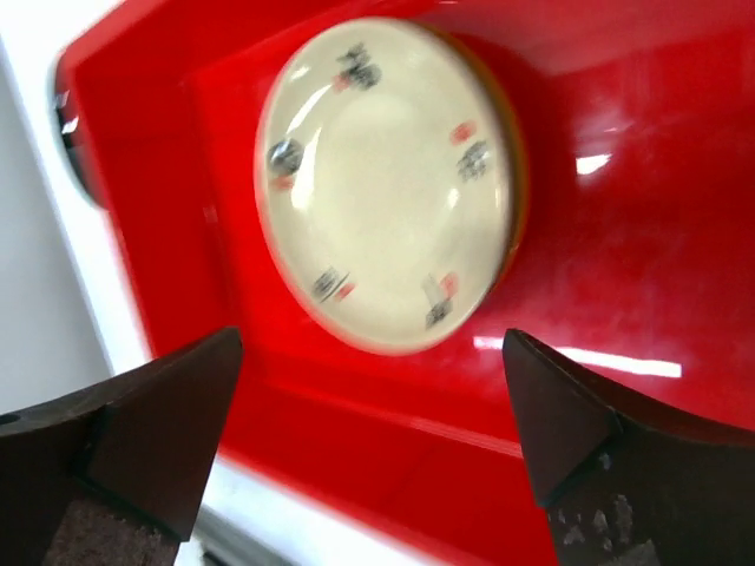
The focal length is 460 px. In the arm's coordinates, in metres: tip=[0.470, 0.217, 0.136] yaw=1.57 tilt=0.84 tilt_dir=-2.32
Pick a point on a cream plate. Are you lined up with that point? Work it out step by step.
Cream plate: pixel (386, 188)
Going straight down, the gripper lands at: (473, 285)
Gap right in the image ≈ -0.055 m
Gap up in the image ≈ 0.035 m
Image right, in the arm's axes = (cos(yaw), sin(yaw)) = (cos(1.57), sin(1.57)) = (0.001, 1.000)
Image up, in the arm's axes = (-sin(yaw), cos(yaw)) = (-1.000, 0.001)
Move = gap right × image right + gap up × image up = -0.055 × (0.001, 1.000) + 0.035 × (-1.000, 0.001) = (-0.035, -0.055) m
New position = tip + move = (0.470, 0.217) + (-0.035, -0.055) = (0.435, 0.162) m
Distance to move = √((-0.035)² + (-0.055)²) = 0.065 m
Lined up (within 0.02 m)? 0.065 ≥ 0.02, so no
